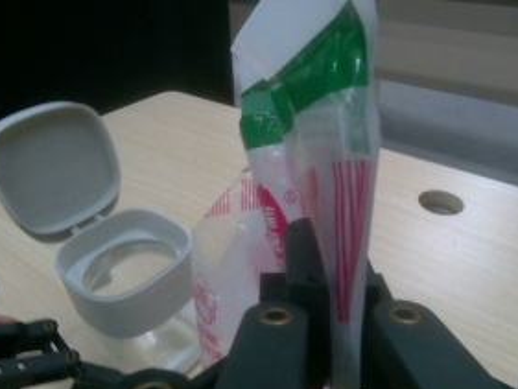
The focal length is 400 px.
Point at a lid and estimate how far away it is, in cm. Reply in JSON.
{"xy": [48, 161], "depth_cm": 24.3}
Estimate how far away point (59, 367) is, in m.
0.212
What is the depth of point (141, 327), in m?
0.238
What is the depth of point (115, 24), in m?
1.202
